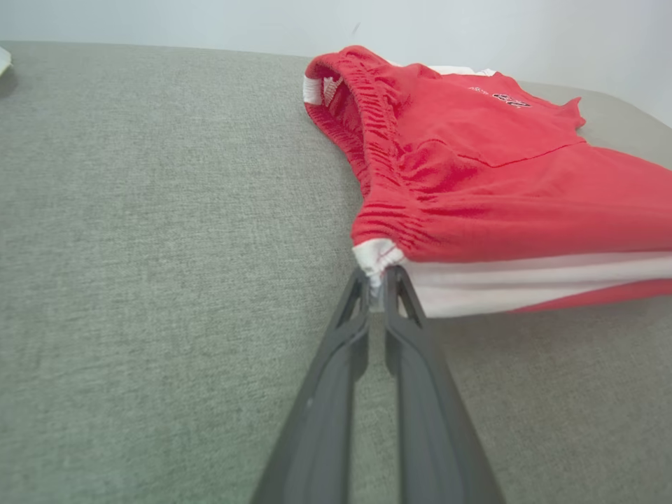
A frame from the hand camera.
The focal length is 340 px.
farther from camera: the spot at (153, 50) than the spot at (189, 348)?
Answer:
yes
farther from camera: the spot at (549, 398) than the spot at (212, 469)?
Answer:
yes
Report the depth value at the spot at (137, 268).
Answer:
0.151m
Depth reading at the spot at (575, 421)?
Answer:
0.136m
